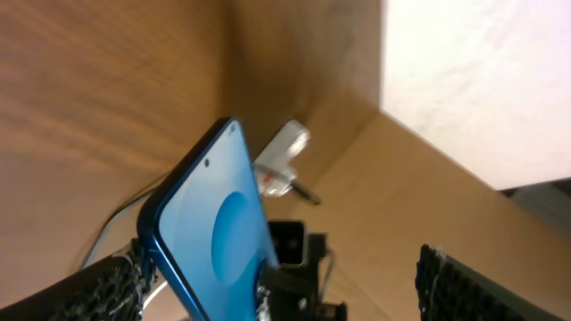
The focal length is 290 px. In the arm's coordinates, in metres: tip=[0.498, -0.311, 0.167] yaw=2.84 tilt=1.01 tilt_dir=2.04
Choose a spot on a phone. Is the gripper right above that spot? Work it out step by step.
Phone: pixel (202, 230)
Going straight down, the gripper lands at: (201, 181)
Gap right in the picture: about -0.011 m
Gap up in the picture: about -0.011 m
Picture right, in the arm's axes = (cos(yaw), sin(yaw)) = (cos(2.84), sin(2.84)) = (-0.955, 0.297)
Picture up, in the arm's axes = (-sin(yaw), cos(yaw)) = (-0.297, -0.955)
Move = gap right * picture right + gap up * picture up = -0.011 * (-0.955, 0.297) + (-0.011) * (-0.297, -0.955) = (0.014, 0.007) m
Goal = tip + move = (0.498, -0.311) + (0.014, 0.007) = (0.512, -0.304) m
Distance to move = sqrt(0.014^2 + 0.007^2) = 0.016 m
Lined up (within 0.02 m)? 0.016 < 0.02, so yes
